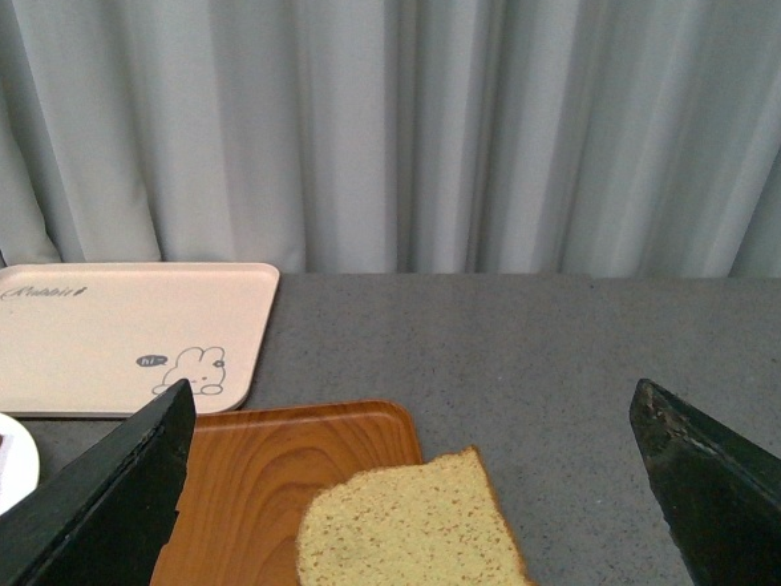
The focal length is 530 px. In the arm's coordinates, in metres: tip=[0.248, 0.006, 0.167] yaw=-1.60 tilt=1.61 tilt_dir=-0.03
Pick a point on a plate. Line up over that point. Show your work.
Plate: at (15, 476)
Going straight down, the gripper lands: below the picture
Offset right in the picture ≈ -0.279 m
Offset up in the picture ≈ 0.203 m
Picture right, in the arm's axes = (cos(yaw), sin(yaw)) = (cos(-1.60), sin(-1.60)) = (-0.029, -1.000)
Picture up, in the arm's axes = (-sin(yaw), cos(yaw)) = (1.000, -0.029)
Move = offset right · picture right + offset up · picture up = -0.279 · (-0.029, -1.000) + 0.203 · (1.000, -0.029) = (0.211, 0.273) m
Target = tip + move = (0.248, 0.006) + (0.211, 0.273) = (0.459, 0.279) m
Distance to move = √(0.211² + 0.273²) = 0.345 m
Already lined up (within 0.02 m)? 0.345 ≥ 0.02, so no
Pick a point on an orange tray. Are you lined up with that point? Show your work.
Orange tray: at (259, 465)
Going straight down, the gripper lands: below the picture
Offset right in the picture ≈ -0.099 m
Offset up in the picture ≈ 0.231 m
Picture right, in the arm's axes = (cos(yaw), sin(yaw)) = (cos(-1.60), sin(-1.60)) = (-0.029, -1.000)
Picture up, in the arm's axes = (-sin(yaw), cos(yaw)) = (1.000, -0.029)
Move = offset right · picture right + offset up · picture up = -0.099 · (-0.029, -1.000) + 0.231 · (1.000, -0.029) = (0.234, 0.092) m
Target = tip + move = (0.248, 0.006) + (0.234, 0.092) = (0.482, 0.098) m
Distance to move = √(0.234² + 0.092²) = 0.251 m
Lined up (within 0.02 m)? 0.251 ≥ 0.02, so no
